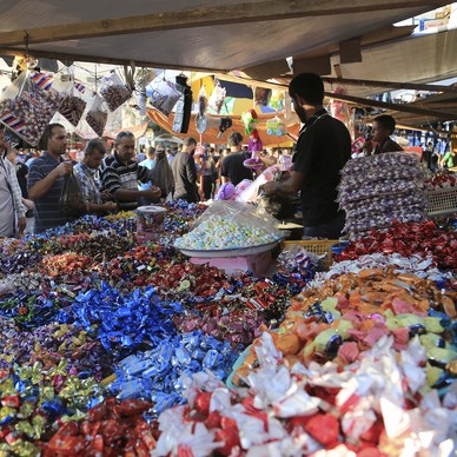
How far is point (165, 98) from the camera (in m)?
4.625
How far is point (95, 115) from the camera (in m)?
4.305
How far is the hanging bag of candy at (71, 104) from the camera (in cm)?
361.3
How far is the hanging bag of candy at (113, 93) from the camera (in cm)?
423.0
